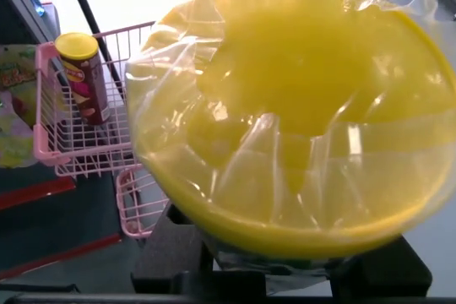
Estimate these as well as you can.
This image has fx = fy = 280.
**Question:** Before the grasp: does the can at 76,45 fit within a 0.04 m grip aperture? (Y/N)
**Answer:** N

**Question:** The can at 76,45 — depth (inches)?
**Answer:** 20.0 in from the camera.

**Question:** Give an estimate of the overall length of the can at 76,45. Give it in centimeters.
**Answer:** I'd put the can at 76,45 at 20.6 cm.

